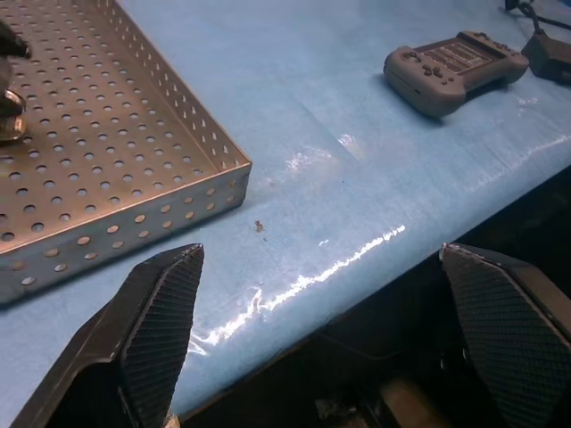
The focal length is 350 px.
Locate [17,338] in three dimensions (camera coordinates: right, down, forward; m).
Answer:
(-0.123, 0.058, 0.164)

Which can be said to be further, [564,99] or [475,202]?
[564,99]

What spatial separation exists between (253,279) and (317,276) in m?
0.039

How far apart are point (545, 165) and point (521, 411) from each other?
31.9cm

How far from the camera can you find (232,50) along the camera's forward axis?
1.115ft

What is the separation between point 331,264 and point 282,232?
0.037m

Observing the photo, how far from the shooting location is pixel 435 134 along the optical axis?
0.314 m

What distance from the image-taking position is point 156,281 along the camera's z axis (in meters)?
0.075

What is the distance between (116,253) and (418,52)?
31.8cm

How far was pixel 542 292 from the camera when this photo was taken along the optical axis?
0.229 ft

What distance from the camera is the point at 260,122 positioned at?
11.23 inches

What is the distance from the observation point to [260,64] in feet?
1.096

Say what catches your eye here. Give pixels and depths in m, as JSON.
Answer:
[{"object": "grey handheld controller", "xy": [452, 61], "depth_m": 0.330}]

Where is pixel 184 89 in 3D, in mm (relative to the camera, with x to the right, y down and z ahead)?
(-65, -85, 240)

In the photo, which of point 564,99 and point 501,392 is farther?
point 564,99

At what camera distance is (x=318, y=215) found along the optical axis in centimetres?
24.2

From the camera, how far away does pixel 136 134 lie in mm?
248

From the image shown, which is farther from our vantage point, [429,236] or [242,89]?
[242,89]
